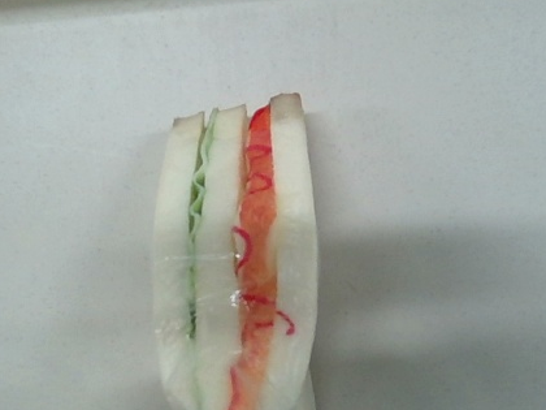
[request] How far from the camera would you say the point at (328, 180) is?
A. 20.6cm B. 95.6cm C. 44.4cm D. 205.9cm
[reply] A
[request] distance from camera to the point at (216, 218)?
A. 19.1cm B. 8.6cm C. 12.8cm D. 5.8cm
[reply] C
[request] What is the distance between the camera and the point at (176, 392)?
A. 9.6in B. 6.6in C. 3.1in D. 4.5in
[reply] D
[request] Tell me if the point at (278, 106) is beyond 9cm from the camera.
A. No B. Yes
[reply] B
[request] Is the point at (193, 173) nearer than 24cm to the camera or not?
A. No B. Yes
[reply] B
